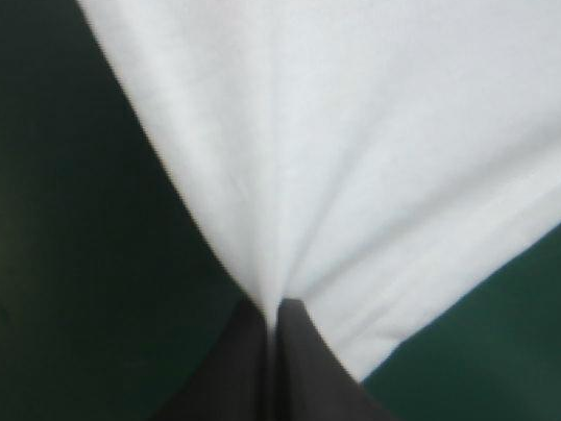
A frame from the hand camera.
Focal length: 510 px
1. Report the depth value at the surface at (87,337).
Around 0.190 m
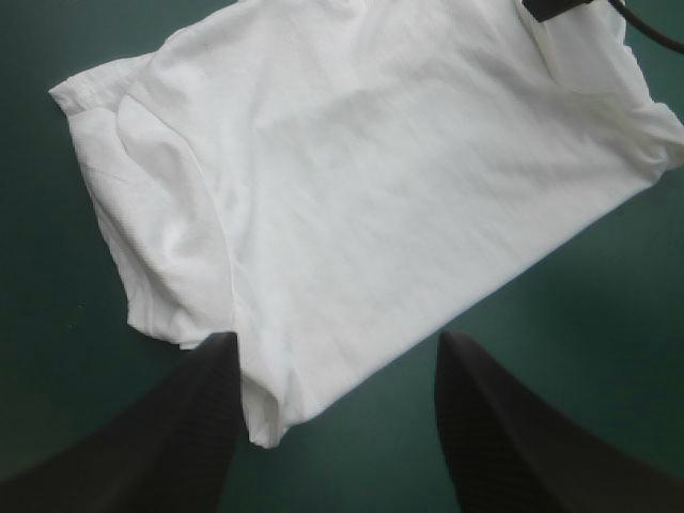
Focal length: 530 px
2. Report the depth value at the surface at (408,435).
Around 0.355 m
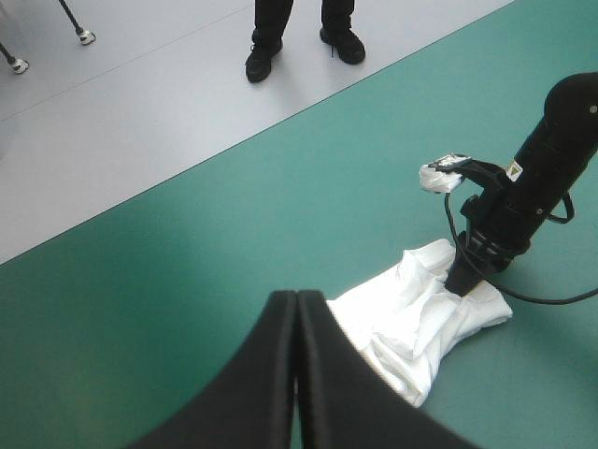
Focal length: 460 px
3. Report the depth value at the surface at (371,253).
Around 0.579 m
